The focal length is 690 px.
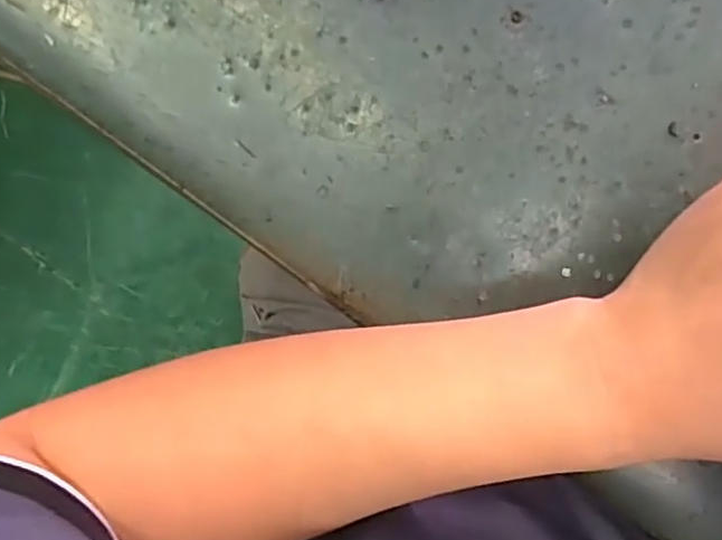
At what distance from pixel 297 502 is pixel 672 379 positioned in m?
0.136

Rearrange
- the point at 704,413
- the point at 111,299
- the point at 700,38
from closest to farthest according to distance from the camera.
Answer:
the point at 704,413 → the point at 700,38 → the point at 111,299

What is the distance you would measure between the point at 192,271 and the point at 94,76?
31.80 inches

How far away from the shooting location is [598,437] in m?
0.227

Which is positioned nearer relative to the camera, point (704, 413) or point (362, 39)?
point (704, 413)

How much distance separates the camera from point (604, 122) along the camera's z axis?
0.983 ft

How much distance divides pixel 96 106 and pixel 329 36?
11.4 centimetres

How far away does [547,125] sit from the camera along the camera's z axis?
0.992 ft

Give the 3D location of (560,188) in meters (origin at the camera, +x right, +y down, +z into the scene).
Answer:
(0.090, -0.037, 0.305)

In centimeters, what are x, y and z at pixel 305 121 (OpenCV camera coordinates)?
(-2.5, -6.8, 31.3)

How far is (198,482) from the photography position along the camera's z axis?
0.817 ft

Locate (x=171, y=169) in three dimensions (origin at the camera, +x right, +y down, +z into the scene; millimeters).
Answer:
(-87, -47, 320)

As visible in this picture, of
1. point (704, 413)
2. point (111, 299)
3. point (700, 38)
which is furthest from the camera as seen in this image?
point (111, 299)

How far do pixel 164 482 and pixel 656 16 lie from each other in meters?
0.275

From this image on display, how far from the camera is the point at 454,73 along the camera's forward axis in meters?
0.303

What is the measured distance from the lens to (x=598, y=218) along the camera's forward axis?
30.4 centimetres

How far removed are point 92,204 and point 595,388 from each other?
104.4 cm

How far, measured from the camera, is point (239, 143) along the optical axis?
0.318 meters

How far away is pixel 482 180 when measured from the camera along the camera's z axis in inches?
12.13

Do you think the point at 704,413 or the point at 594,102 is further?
the point at 594,102

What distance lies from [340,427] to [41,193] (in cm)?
102.2

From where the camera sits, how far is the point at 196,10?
0.311 meters

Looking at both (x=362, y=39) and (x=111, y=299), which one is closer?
(x=362, y=39)
